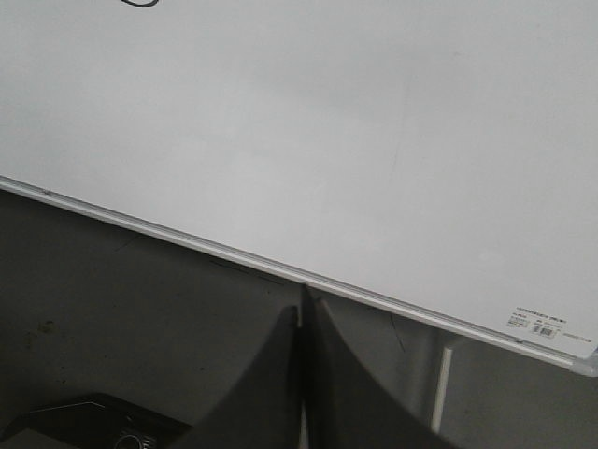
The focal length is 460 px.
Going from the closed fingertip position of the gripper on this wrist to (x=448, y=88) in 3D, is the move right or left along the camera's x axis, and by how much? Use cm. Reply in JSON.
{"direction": "right", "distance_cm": 11.4}

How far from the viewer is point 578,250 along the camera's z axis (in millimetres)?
399

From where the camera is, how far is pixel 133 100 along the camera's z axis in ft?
1.414

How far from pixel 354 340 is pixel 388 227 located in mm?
781

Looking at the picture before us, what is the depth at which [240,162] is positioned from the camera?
0.437 metres

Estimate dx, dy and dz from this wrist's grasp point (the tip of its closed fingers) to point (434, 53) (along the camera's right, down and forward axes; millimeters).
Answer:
(99, -151, 228)

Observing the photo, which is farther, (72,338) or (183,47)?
(72,338)

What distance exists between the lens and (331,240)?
459 millimetres

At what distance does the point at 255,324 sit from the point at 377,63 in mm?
905

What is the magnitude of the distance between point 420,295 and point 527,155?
6.76 inches

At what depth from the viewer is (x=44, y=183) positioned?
511 mm

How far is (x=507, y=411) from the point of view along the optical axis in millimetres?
1087

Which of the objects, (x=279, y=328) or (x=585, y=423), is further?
(x=585, y=423)

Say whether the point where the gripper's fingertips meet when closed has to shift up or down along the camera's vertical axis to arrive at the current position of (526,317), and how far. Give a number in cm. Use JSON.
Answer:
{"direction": "down", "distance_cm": 6.8}

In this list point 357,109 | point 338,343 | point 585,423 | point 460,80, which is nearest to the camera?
point 338,343

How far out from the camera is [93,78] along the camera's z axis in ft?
1.408

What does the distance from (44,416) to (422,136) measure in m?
0.921

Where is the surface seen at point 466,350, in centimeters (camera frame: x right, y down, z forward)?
(39.5, 31.6, 107.3)

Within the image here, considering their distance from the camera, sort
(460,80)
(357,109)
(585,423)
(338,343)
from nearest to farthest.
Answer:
(338,343) < (460,80) < (357,109) < (585,423)

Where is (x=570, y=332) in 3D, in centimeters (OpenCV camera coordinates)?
(26.3, 11.4, 44.6)

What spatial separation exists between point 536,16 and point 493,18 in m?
0.027

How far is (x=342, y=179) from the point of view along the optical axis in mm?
420

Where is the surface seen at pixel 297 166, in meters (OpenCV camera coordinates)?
(0.001, -0.043, 0.425)

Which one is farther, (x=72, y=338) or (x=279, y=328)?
(x=72, y=338)

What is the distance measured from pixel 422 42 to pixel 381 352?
93.7cm

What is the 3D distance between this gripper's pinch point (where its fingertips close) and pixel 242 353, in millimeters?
1064

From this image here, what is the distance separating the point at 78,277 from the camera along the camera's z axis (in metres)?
1.187
